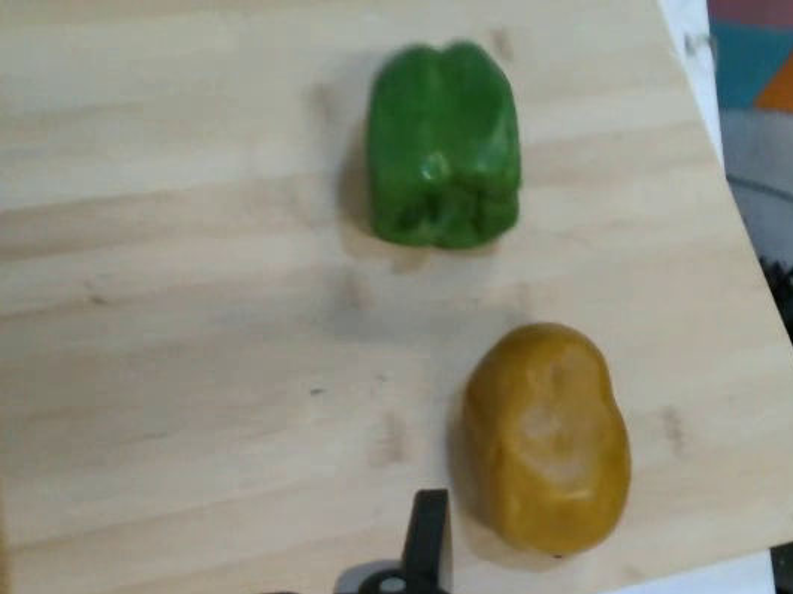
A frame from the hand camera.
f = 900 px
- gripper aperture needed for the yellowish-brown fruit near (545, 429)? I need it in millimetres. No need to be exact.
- 61 millimetres.
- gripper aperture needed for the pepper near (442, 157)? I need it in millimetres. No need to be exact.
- 62 millimetres.
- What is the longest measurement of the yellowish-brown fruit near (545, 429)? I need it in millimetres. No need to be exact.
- 91 millimetres.
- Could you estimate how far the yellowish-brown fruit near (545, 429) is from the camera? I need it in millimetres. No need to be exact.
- 343 millimetres.
